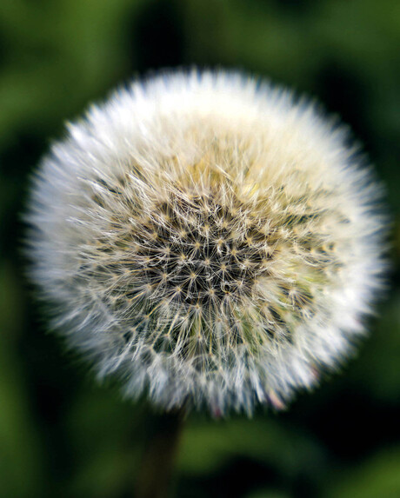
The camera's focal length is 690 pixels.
Looking through the camera, the fluffy sphere is about 83mm away.
Relative to the camera, the surface at [249, 199] sits at a depth of 83mm.
In camera coordinates, the surface at [126, 312] has a depth of 83mm.
In the real scene, the surface at [126, 312] and the fluffy sphere at [205, 241] are separated by 13mm, point to point.
Measured in 3D, the distance from the surface at [180, 412] to the surface at [249, 199] is 29mm.
In this image, the depth of the surface at [180, 412] is roughly 90mm.
The z-distance from the camera to the surface at [178, 349] is 83mm.
